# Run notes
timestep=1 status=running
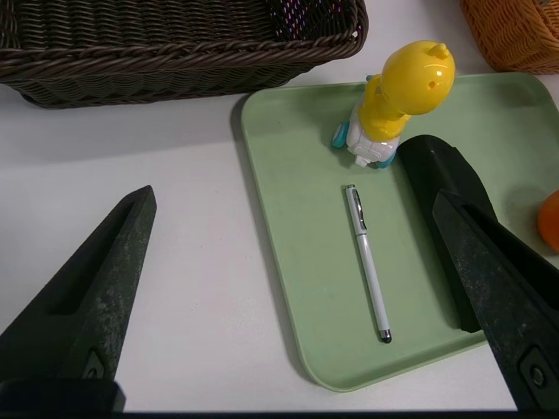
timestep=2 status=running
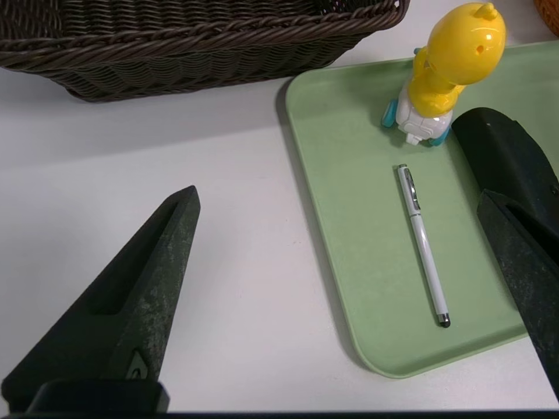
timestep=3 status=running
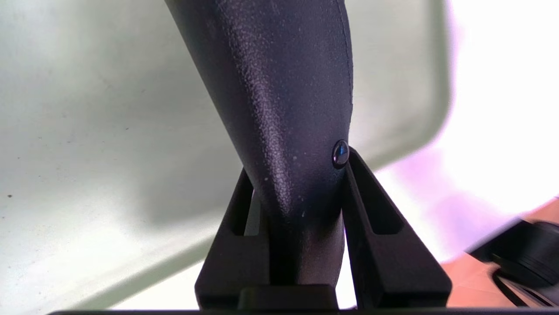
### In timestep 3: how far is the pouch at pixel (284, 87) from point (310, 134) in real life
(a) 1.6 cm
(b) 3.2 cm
(a)

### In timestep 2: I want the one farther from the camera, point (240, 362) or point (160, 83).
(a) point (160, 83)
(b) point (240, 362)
(a)

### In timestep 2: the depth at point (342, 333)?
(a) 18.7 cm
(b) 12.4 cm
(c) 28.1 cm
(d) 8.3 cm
(c)

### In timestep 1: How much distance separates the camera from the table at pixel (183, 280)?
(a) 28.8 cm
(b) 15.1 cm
(a)

